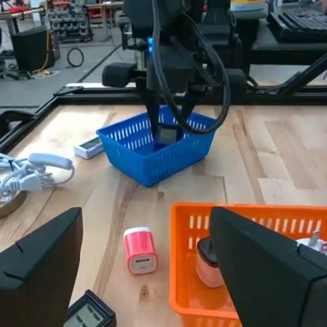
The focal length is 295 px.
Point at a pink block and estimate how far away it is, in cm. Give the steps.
Pixel: (141, 252)
Opposite edges: (135, 227), (144, 273)
Size in the image = √((144 − 135)² + (273 − 227)²) = 47 px
Real size ≈ 4.4 cm
Distance from the camera = focal length × real size / size in the image = 295 × 4.4 / 47 = 27.6 cm
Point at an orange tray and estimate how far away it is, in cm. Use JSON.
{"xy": [275, 212], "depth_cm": 25.9}
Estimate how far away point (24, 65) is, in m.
4.369
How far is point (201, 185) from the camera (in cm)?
39.5
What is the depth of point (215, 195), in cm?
37.5
